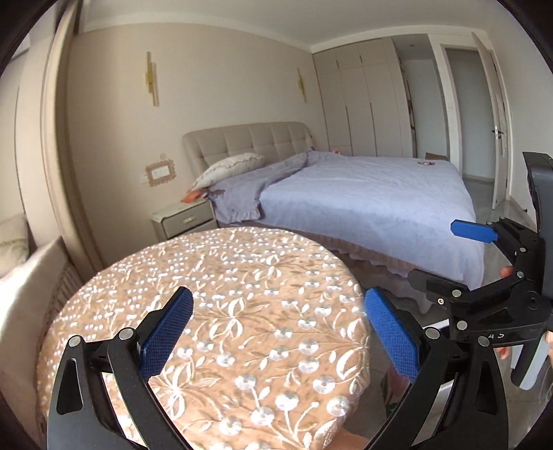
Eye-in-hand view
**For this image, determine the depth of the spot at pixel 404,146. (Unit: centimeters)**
262.6 cm.

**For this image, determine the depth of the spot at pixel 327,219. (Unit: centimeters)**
101.7 cm.

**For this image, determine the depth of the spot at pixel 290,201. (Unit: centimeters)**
115.3 cm.

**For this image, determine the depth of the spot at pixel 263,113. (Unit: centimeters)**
235.0 cm.

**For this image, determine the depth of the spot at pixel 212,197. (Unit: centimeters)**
169.6 cm.

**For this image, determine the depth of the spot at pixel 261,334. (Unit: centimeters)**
27.4 cm.

